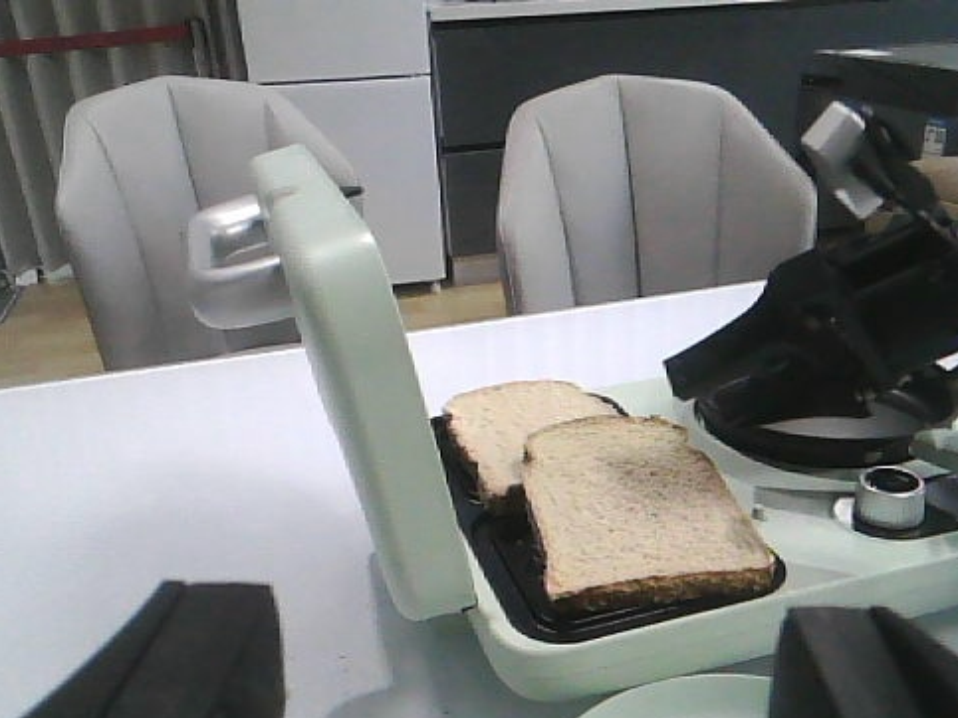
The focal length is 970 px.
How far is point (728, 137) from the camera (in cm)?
142.9
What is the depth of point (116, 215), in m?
1.543
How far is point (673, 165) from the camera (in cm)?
145.0
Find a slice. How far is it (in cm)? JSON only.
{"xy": [639, 524], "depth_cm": 46.9}
